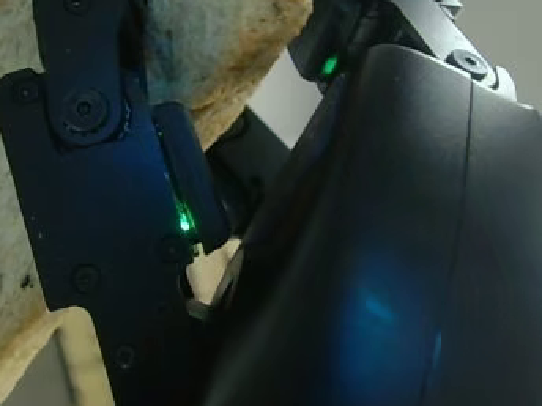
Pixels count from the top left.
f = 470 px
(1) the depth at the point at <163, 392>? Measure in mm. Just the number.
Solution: 72
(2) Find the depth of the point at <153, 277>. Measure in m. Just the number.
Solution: 0.073
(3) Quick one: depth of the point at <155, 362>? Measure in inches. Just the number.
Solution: 2.9
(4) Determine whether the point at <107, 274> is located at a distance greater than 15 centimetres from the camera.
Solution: Nope.
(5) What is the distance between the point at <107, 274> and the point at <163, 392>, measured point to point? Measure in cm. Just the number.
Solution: 1.9
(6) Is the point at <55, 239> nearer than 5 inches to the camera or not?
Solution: Yep.
